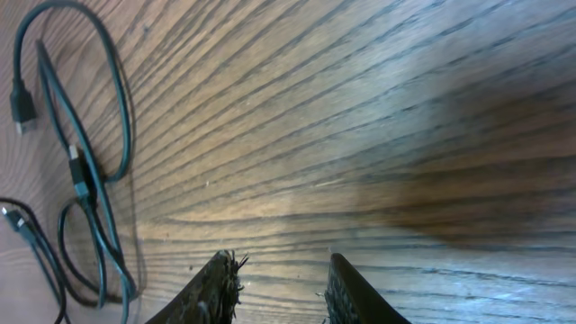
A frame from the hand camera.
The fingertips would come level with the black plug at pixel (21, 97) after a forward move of 15.6 cm.
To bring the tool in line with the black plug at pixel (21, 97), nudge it left.
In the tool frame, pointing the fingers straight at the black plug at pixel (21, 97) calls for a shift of 21.1 cm to the left and 2.1 cm up.
